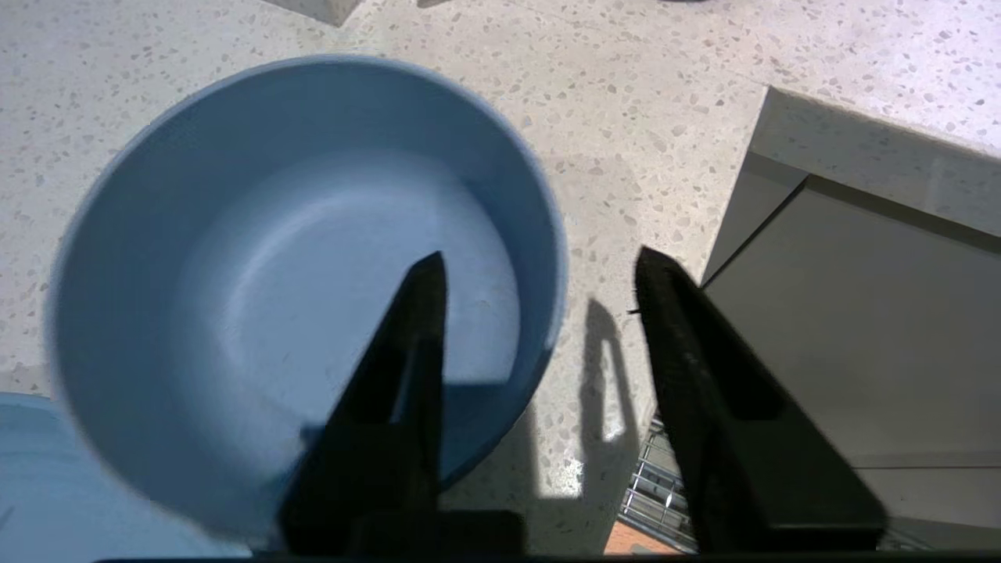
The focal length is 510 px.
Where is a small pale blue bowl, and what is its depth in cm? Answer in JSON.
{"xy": [297, 274], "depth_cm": 17.9}
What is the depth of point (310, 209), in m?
0.182
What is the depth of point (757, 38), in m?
0.221
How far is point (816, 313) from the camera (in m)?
0.356
